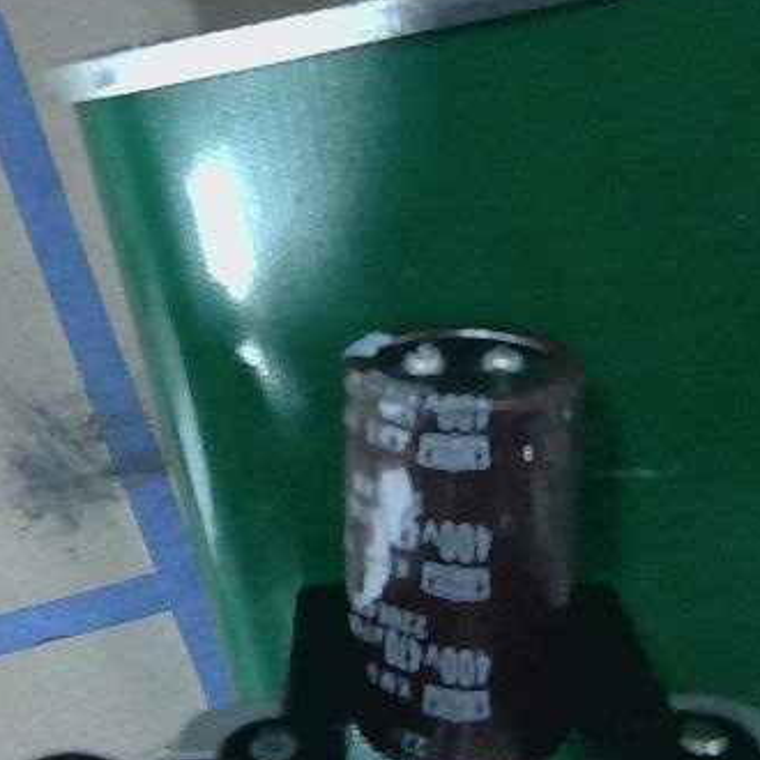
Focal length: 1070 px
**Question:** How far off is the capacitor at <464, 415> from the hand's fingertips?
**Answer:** About 5.3 centimeters

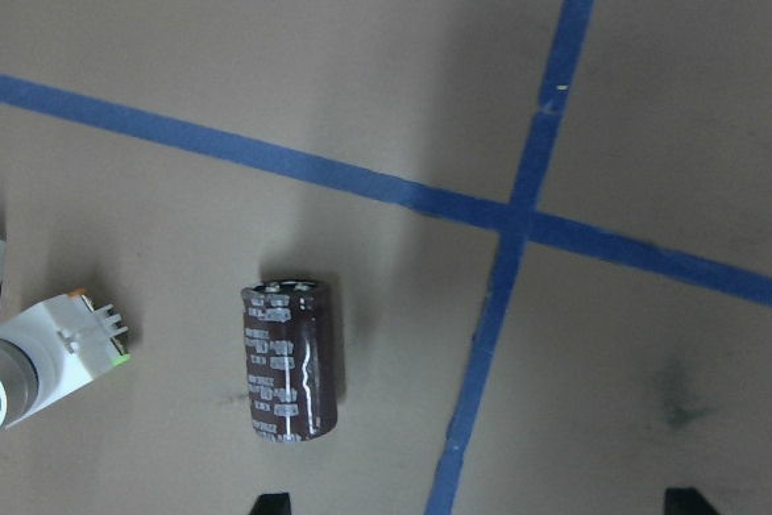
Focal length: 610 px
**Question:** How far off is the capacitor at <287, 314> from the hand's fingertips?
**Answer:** About 8.6 centimeters

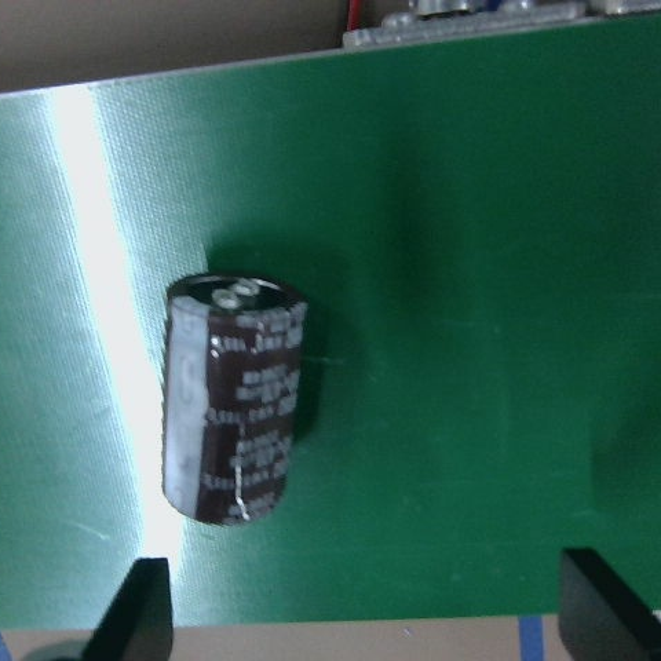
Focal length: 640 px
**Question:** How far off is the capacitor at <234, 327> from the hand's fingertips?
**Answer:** About 7.4 centimeters

